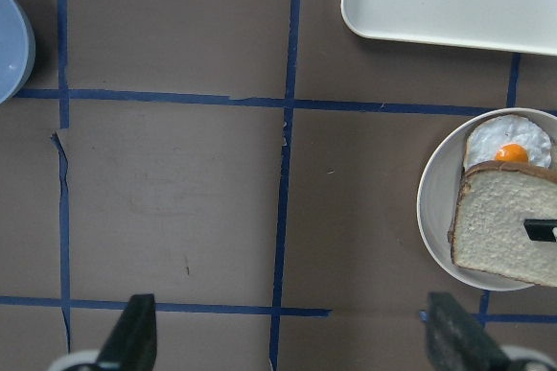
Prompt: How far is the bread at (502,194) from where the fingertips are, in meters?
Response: 0.367

